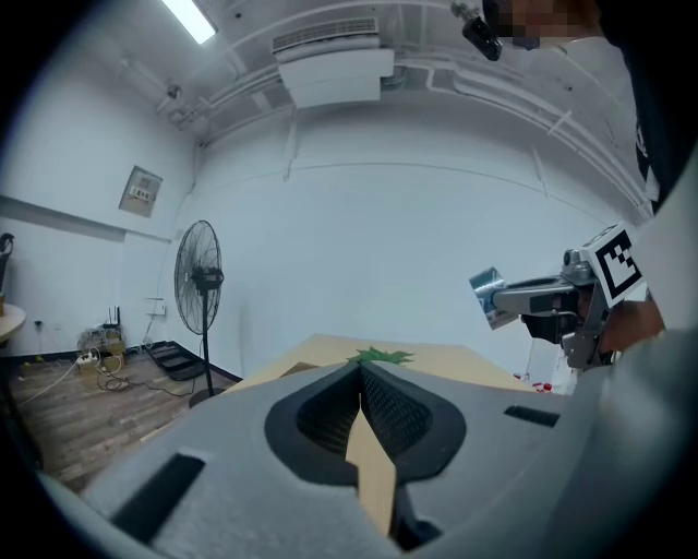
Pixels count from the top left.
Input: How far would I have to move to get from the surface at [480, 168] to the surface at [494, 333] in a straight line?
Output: 55.1 inches
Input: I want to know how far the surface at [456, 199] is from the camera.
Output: 43.2 inches
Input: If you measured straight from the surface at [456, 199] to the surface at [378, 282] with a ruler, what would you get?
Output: 35.8 inches
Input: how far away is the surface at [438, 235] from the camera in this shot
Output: 43.6 inches
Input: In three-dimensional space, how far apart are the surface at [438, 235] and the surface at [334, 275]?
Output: 32.7 inches
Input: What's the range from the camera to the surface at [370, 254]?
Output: 46.2 inches
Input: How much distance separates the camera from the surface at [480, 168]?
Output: 42.2 inches
